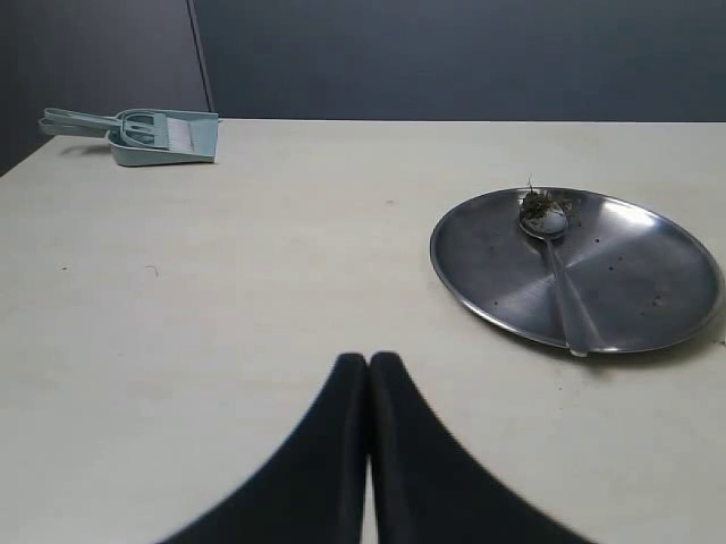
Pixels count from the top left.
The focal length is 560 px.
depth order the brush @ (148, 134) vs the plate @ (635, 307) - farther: the brush
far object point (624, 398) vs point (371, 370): point (624, 398)
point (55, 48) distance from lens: 96.8 cm
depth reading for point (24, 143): 105.1 cm
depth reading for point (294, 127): 67.2 cm
